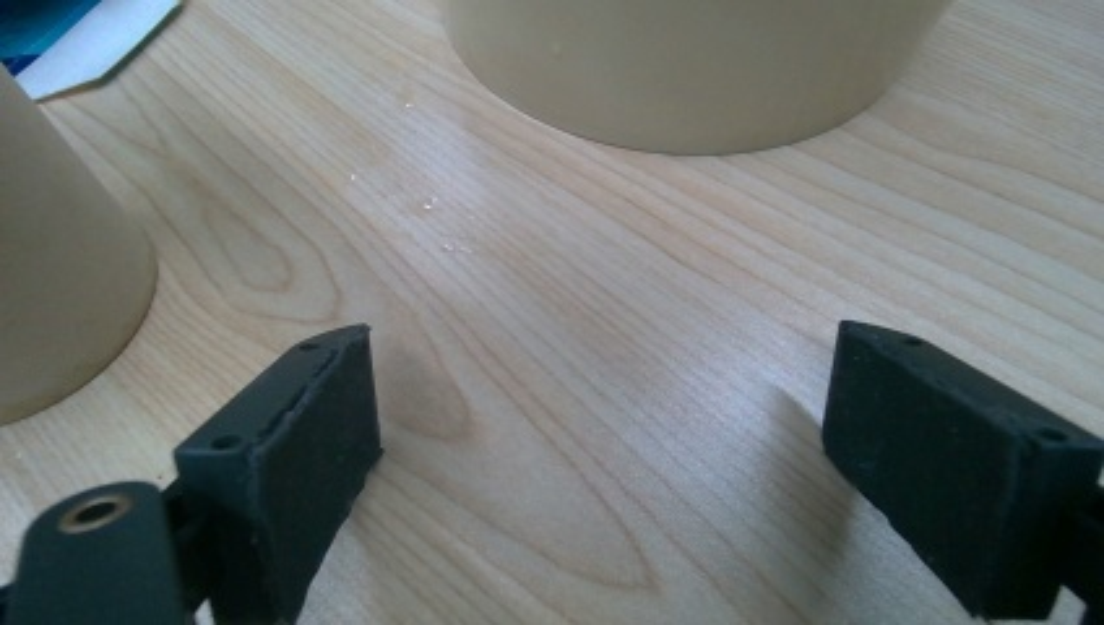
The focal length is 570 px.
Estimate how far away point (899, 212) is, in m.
0.125
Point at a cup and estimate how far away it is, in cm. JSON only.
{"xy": [680, 76], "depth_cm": 11.4}
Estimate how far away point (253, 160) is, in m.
0.134
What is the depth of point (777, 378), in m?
0.106
